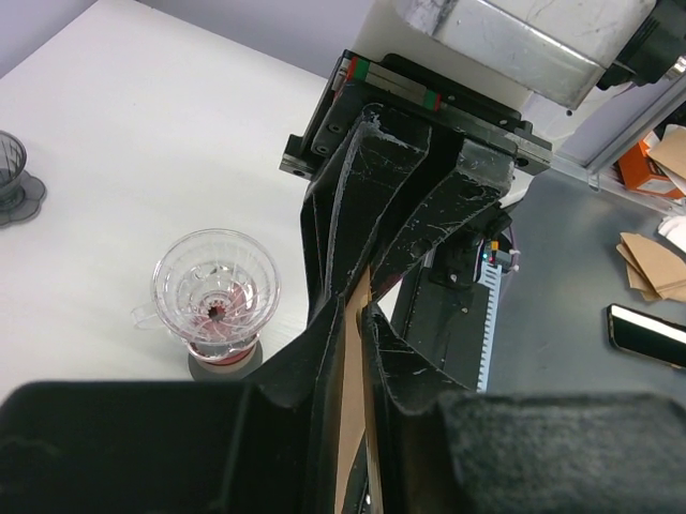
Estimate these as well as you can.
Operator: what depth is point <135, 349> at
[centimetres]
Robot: 51.2 centimetres.
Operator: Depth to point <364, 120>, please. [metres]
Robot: 0.121 metres.
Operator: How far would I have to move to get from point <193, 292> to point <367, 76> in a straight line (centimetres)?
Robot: 32.3 centimetres.
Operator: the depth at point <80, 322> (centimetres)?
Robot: 51.2 centimetres.
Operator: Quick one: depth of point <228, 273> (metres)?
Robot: 0.401 metres.
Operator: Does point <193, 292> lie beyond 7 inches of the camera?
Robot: Yes.
